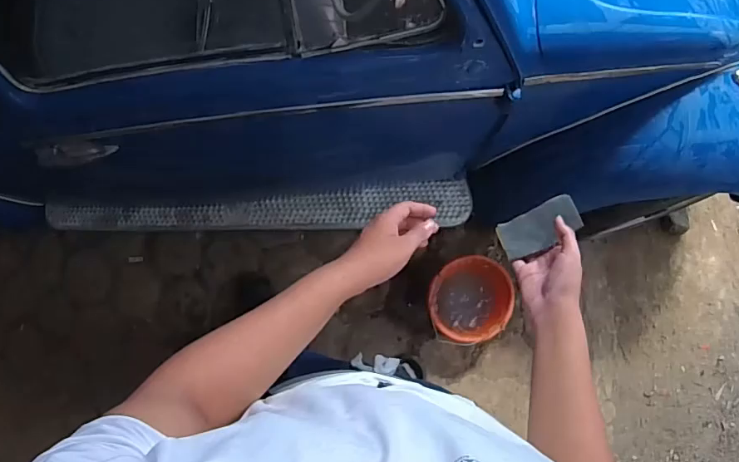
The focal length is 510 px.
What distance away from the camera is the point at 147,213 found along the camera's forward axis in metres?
1.358

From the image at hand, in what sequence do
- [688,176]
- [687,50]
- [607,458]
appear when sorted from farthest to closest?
[688,176]
[687,50]
[607,458]

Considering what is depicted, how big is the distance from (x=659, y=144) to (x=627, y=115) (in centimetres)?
9.9

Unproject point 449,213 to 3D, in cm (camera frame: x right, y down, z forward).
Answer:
(22.4, -4.7, 141.8)

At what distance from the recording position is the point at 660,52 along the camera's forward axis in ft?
2.863

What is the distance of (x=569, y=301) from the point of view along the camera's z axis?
571 mm

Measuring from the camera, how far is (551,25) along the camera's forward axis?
0.783 meters

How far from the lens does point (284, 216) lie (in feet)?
4.657

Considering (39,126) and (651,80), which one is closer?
(39,126)

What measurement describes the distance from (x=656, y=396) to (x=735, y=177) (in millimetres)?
832

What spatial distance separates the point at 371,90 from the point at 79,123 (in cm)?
53.6

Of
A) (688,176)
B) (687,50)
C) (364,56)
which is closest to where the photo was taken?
(364,56)

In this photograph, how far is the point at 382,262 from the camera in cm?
56.7

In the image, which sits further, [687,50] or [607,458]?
[687,50]

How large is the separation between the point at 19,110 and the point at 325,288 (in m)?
0.666

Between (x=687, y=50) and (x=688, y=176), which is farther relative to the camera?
(x=688, y=176)

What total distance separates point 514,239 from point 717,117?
0.704 m

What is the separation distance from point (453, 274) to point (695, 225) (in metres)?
0.987

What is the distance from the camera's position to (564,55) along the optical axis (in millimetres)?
826

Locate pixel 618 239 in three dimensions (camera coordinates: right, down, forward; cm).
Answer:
(84.1, 4.2, 158.4)

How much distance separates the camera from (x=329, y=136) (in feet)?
3.894

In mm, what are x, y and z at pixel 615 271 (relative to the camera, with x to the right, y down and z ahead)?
(824, 147, 1577)

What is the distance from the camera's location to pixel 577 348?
1.799ft
